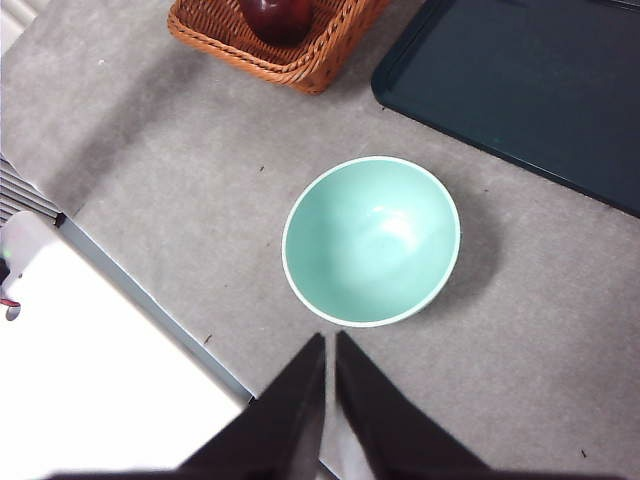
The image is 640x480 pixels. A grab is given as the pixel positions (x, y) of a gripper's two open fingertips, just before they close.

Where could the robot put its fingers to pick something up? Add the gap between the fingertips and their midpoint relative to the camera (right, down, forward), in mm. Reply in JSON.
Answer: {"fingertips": [[365, 246], [378, 151]], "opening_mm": 79, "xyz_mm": [34, -31, 342]}

